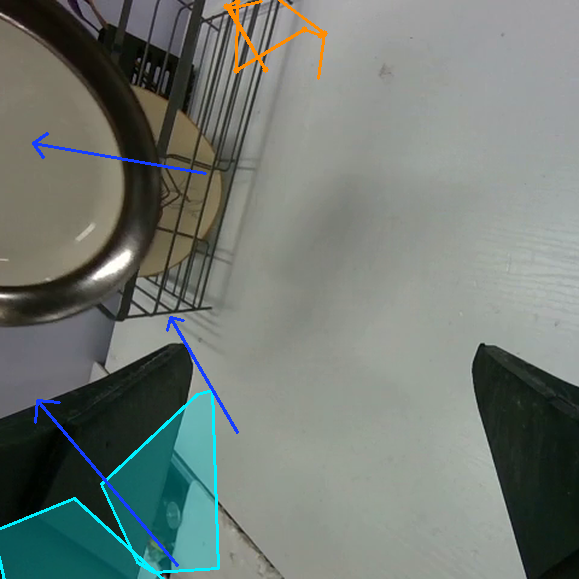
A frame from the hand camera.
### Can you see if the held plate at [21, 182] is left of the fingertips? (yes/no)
Yes

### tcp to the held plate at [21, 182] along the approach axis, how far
Approx. 6 inches

